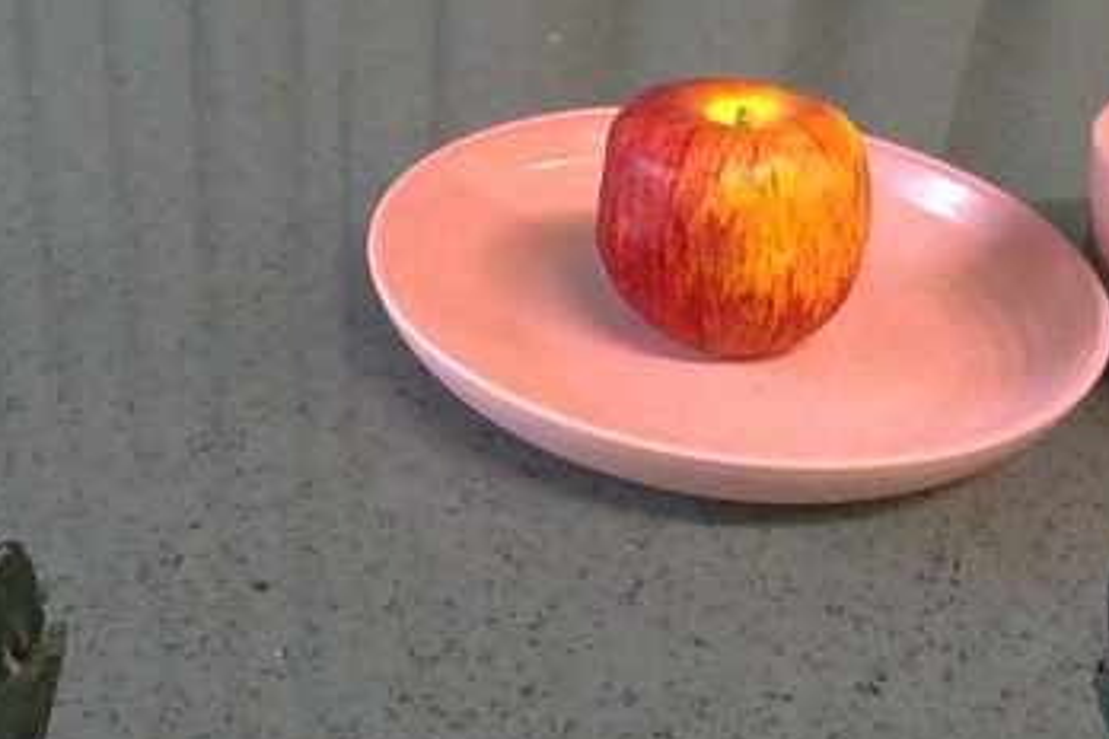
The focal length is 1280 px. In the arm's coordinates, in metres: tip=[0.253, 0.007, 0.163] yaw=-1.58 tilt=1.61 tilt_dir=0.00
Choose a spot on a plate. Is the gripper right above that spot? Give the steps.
Plate: pixel (505, 310)
Spot straight below the gripper: below the image
Gap right in the image: about 0.012 m
Gap up in the image: about 0.229 m
Image right, in the arm's axes = (cos(yaw), sin(yaw)) = (cos(-1.58), sin(-1.58)) = (-0.009, -1.000)
Image up, in the arm's axes = (-sin(yaw), cos(yaw)) = (1.000, -0.009)
Move = gap right * image right + gap up * image up = 0.012 * (-0.009, -1.000) + 0.229 * (1.000, -0.009) = (0.229, -0.014) m
Goal = tip + move = (0.253, 0.007) + (0.229, -0.014) = (0.482, -0.007) m
Length of the move = sqrt(0.229^2 + (-0.014)^2) = 0.229 m
Lined up (within 0.02 m)? 0.229 >= 0.02, so no
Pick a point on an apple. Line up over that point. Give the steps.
Apple: pixel (728, 215)
Spot straight below the gripper: below the image
Gap right in the image: about 0.059 m
Gap up in the image: about 0.189 m
Image right, in the arm's axes = (cos(yaw), sin(yaw)) = (cos(-1.58), sin(-1.58)) = (-0.009, -1.000)
Image up, in the arm's axes = (-sin(yaw), cos(yaw)) = (1.000, -0.009)
Move = gap right * image right + gap up * image up = 0.059 * (-0.009, -1.000) + 0.189 * (1.000, -0.009) = (0.188, -0.061) m
Goal = tip + move = (0.253, 0.007) + (0.188, -0.061) = (0.441, -0.054) m
Length of the move = sqrt(0.188^2 + (-0.061)^2) = 0.198 m
Lined up to begin with (within 0.02 m)? 0.198 >= 0.02, so no
